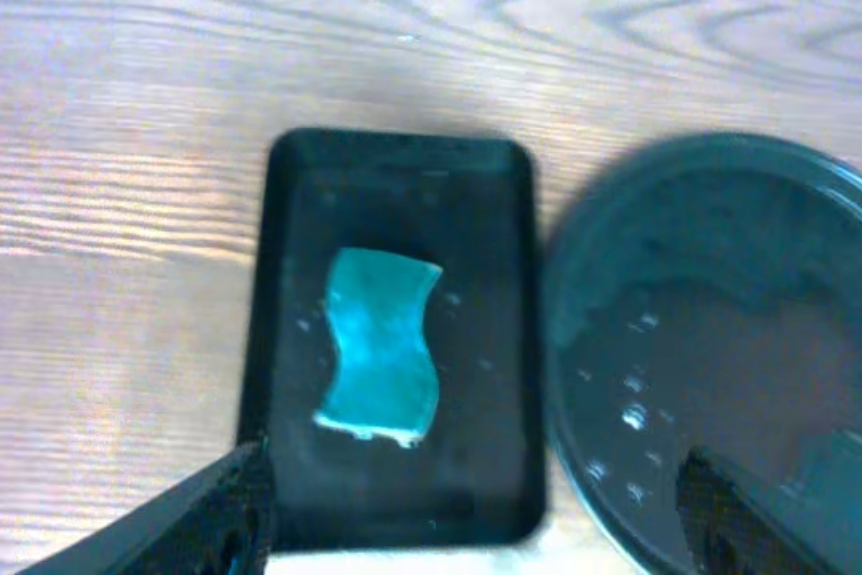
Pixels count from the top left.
What's the forward offset of the small rectangular black tray @ [506, 320] from the fingertips along the tool axis? Reply in plain English.

Approx. 25.6 cm.

I need the approach-axis distance from the fingertips to the teal sponge. Reply in plain English.

Something like 20.1 cm.

I need to center on the small rectangular black tray @ [506, 320]. Shift left or right? Reply in plain English.

right

The round tray @ [763, 352] sits on which side of the fingers, left or right? Reply in plain English.

My answer: right.

For alignment with the teal sponge, what lateral step should the arm take? Reply in plain English.

6.1 cm to the left, approximately.

would 20 cm of forward travel leave the gripper short of the round tray @ [763, 352]

Yep.

